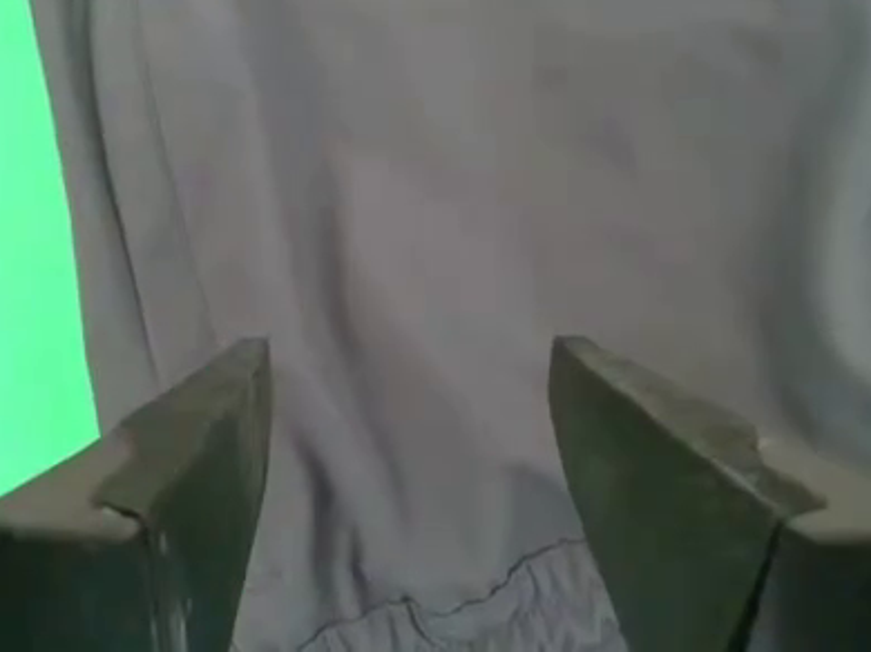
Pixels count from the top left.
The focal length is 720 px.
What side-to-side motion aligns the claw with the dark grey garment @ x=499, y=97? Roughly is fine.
0.04 m right
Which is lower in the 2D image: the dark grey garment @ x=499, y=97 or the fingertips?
the fingertips
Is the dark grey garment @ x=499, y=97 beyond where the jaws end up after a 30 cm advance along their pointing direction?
no
